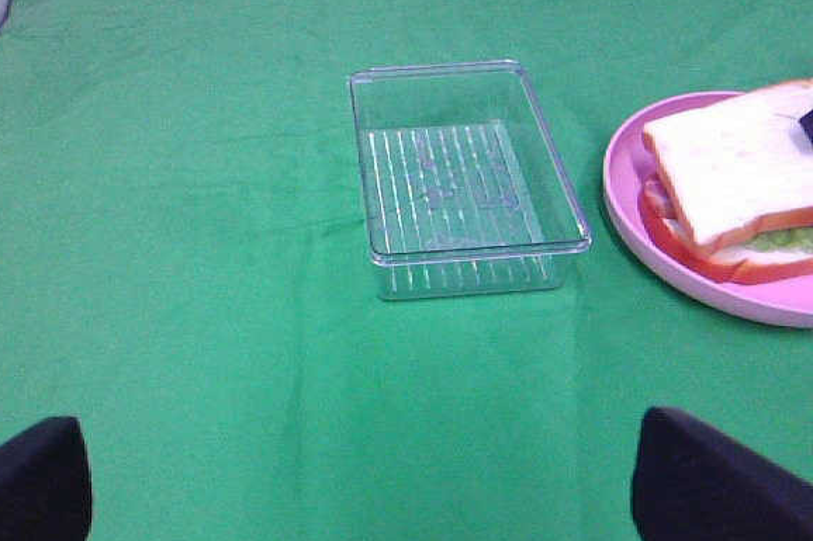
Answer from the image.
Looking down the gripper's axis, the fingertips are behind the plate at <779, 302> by 0.30 m.
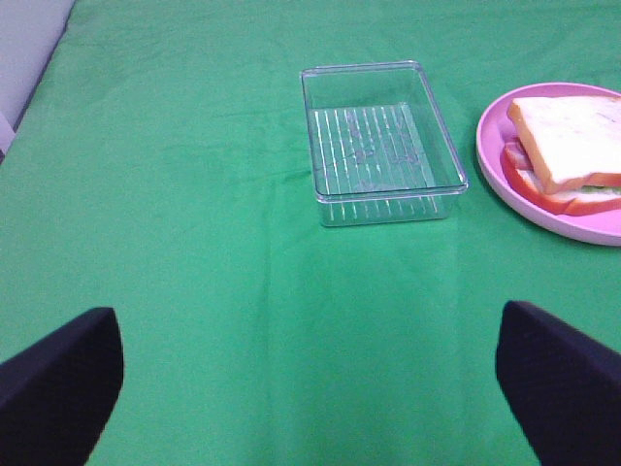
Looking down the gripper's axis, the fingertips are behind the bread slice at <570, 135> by 0.35 m.
